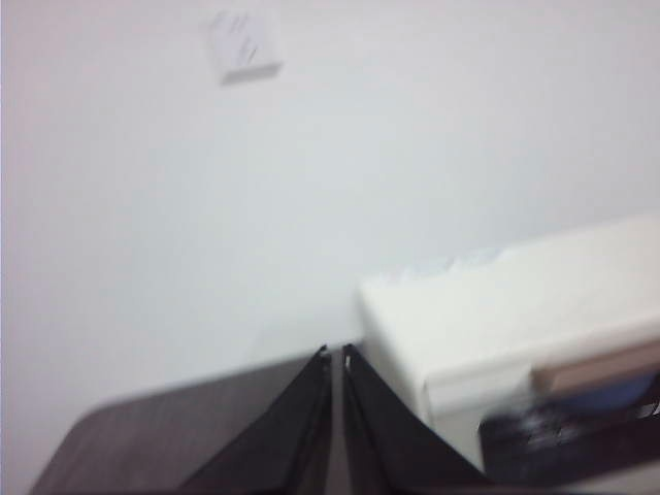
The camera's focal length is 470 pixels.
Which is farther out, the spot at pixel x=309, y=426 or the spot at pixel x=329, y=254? the spot at pixel x=329, y=254
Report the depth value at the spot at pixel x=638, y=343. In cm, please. 33.2 cm
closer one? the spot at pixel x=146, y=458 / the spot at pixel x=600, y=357 the spot at pixel x=600, y=357
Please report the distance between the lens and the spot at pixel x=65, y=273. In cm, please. 68.6 cm
